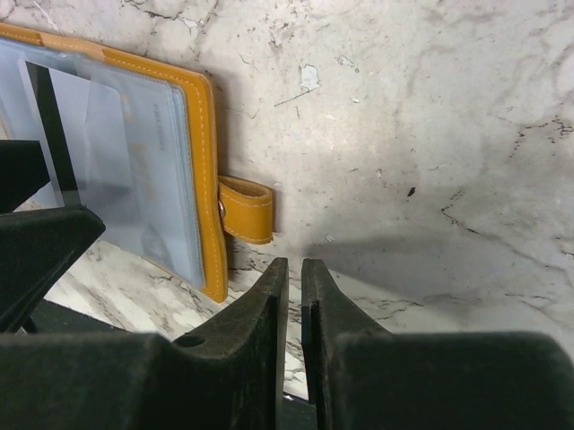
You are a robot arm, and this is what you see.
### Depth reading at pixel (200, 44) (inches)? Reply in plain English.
Roughly 5.4 in from the viewpoint.

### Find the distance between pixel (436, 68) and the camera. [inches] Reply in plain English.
Estimated at 4.0 in.

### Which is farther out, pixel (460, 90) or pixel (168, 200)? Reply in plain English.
Farther: pixel (168, 200)

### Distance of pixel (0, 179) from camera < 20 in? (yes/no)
yes

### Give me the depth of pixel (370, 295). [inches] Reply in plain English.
It's 5.9 in away.

